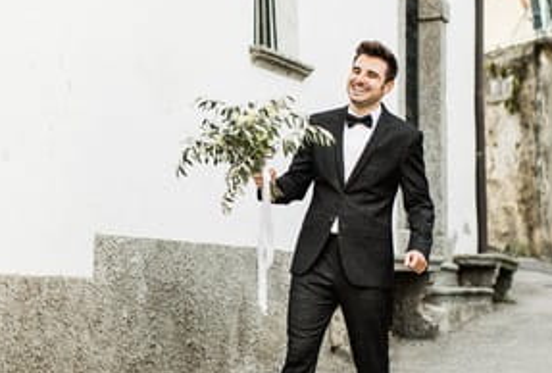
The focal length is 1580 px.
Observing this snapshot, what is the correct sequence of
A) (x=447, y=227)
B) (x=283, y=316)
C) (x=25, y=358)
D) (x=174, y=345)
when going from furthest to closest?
(x=447, y=227) → (x=283, y=316) → (x=174, y=345) → (x=25, y=358)

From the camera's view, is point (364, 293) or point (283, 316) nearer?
point (364, 293)

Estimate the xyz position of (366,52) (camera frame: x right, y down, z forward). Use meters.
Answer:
(0.39, -0.58, 6.89)

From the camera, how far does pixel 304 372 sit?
6.73 metres

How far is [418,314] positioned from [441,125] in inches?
123

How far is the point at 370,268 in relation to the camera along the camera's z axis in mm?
6838

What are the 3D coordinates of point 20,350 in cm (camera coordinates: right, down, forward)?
(-108, 69, 665)

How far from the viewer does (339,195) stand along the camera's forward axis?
22.7 feet

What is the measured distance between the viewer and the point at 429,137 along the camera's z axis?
14583 millimetres

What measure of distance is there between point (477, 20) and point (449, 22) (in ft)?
4.23

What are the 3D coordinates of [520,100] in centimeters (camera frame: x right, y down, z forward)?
(380, -133, 2467)

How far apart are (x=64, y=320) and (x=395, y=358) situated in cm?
436

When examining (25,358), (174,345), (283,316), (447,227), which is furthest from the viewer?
(447,227)

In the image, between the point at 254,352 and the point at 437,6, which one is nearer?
the point at 254,352

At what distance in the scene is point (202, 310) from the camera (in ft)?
28.3

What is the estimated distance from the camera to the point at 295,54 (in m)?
10.4

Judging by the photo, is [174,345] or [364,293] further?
[174,345]

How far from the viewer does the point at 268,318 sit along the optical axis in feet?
31.8

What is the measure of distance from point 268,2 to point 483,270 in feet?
13.8

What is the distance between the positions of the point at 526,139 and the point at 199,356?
16.5 metres

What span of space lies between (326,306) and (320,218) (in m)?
0.39

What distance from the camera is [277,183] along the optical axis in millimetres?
7050

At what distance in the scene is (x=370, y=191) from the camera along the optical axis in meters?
6.92
